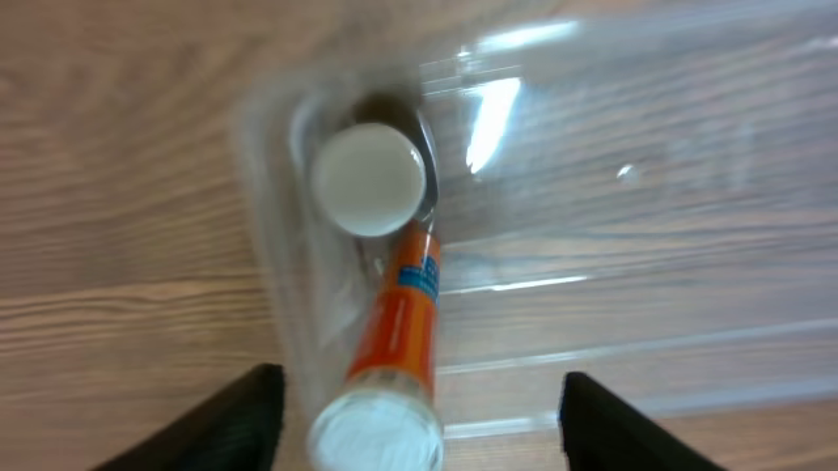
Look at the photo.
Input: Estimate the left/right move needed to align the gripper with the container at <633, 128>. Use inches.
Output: Estimate: 4.3 in to the right.
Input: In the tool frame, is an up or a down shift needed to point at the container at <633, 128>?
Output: Shift up.
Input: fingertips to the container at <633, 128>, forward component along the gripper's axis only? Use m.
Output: 0.151 m from the fingertips.
